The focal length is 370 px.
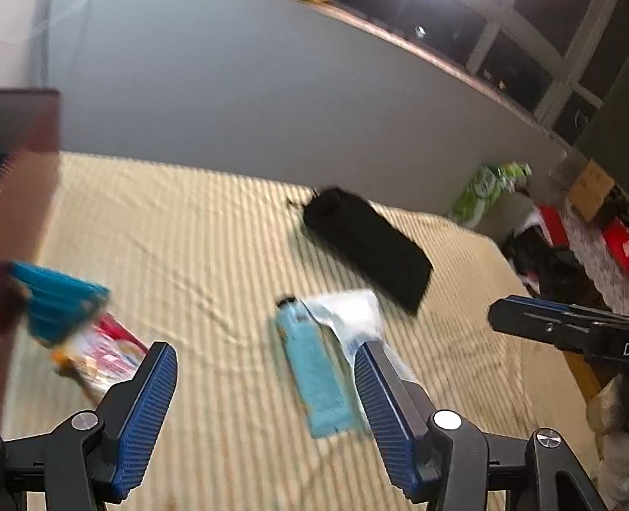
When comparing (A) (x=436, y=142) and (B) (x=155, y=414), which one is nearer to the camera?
(B) (x=155, y=414)

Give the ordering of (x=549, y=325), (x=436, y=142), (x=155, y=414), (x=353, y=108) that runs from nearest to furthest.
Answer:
(x=155, y=414)
(x=549, y=325)
(x=353, y=108)
(x=436, y=142)

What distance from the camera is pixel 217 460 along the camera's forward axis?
0.193 meters

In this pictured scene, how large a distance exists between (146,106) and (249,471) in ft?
2.215

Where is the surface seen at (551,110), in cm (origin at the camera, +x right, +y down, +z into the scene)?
(149.1, -86.7, 178.2)

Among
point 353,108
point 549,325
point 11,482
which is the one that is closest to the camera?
point 11,482

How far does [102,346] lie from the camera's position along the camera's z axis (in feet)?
0.668

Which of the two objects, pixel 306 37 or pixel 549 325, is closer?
pixel 549 325

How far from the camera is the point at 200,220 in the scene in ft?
1.094

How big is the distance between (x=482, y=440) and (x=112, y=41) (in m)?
0.736

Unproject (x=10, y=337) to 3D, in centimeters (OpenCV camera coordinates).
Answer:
(-19.2, 5.4, 17.0)

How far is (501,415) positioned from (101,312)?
1.228ft

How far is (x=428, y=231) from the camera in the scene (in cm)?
50.4

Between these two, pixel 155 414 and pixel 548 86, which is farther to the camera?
pixel 548 86

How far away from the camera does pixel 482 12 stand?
1.316 m

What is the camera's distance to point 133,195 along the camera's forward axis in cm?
32.1

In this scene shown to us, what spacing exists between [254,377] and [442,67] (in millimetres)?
785

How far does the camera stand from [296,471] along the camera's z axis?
0.208m

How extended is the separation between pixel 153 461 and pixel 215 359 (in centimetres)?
8.6

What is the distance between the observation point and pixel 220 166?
776 millimetres

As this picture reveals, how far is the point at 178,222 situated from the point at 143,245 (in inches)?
1.81

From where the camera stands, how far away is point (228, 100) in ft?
2.207

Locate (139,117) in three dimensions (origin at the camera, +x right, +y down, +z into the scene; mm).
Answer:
(-345, -281, 638)
